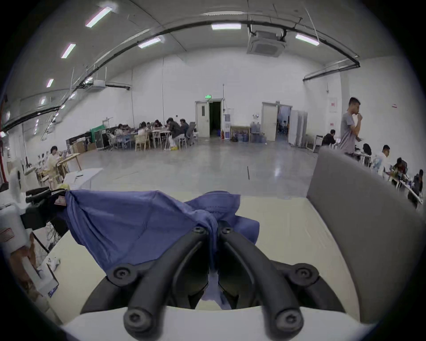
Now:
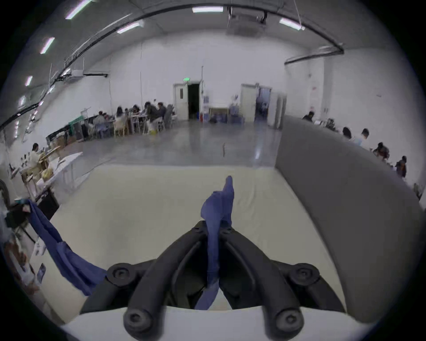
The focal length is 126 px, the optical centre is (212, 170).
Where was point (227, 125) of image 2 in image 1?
[248, 144]
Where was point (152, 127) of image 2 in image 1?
[174, 143]
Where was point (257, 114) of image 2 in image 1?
[278, 132]
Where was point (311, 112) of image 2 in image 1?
[333, 131]
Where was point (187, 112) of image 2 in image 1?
[208, 129]
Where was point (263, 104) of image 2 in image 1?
[282, 121]
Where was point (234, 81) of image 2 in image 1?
[255, 100]
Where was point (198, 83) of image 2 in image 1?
[219, 101]
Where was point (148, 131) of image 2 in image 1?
[170, 147]
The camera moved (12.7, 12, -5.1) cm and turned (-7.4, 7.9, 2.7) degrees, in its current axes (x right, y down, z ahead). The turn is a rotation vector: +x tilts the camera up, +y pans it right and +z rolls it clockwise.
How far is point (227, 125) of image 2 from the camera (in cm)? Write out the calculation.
In image 1: (248, 144)
Lens distortion: small
Without the rotation = (248, 144) rotated by (7.4, -7.9, -2.7) degrees = (229, 126)
Parallax in x = 229 - 227 = 2 px, too small to triangulate
Depth ≈ 574.4 cm
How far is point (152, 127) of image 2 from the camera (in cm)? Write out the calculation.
In image 1: (174, 143)
Lens distortion: too large to triangulate
Depth ≈ 420.0 cm
